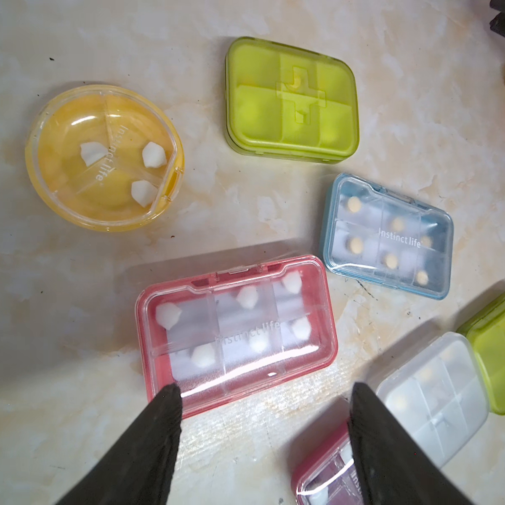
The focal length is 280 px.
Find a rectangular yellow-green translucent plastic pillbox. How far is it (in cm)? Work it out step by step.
Position in the image: (291, 90)
Opposite edges: (286, 158), (298, 48)
Span in pixels = √((298 − 286)² + (158 − 48)²) = 111 px
Actual span ≈ 7.3 cm
Distance = focal length × actual span ÷ span in pixels = 280 × 7.3 ÷ 111 = 18.4 cm
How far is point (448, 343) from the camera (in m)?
0.22
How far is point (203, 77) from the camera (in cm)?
19.1
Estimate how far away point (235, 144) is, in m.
0.18
